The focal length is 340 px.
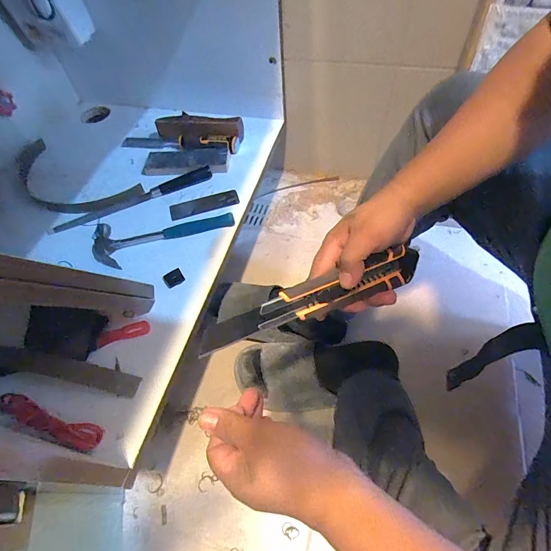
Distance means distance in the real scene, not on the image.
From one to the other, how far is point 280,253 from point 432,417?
449 millimetres

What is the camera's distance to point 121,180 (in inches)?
29.79

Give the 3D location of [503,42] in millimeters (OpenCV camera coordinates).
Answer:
(329, -336, 486)

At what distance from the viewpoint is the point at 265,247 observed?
80.2 centimetres

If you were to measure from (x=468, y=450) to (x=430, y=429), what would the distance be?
6.2 centimetres

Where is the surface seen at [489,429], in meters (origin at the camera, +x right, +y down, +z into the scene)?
(0.351, 0.252, 0.552)

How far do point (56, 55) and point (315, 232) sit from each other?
733 millimetres

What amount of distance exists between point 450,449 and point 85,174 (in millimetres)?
1079

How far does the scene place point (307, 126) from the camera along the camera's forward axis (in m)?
0.850

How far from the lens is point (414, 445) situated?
15.72 inches

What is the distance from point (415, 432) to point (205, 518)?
34.9 cm

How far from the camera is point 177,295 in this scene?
556mm

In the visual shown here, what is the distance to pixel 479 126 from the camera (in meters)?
0.339

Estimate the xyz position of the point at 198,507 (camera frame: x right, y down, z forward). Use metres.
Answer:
(-0.121, 0.363, 0.528)

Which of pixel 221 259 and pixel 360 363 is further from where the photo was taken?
pixel 221 259

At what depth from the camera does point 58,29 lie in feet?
2.367

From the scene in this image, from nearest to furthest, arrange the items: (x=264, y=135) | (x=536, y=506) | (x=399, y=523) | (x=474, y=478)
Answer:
(x=399, y=523) < (x=536, y=506) < (x=474, y=478) < (x=264, y=135)

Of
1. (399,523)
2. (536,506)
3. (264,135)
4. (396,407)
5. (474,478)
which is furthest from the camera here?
(264,135)

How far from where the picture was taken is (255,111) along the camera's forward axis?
4.093ft

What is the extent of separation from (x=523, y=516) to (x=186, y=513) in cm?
45.5

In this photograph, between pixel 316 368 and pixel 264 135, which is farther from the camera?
pixel 264 135

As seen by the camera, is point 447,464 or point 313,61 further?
point 313,61

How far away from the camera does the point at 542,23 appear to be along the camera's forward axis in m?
0.323
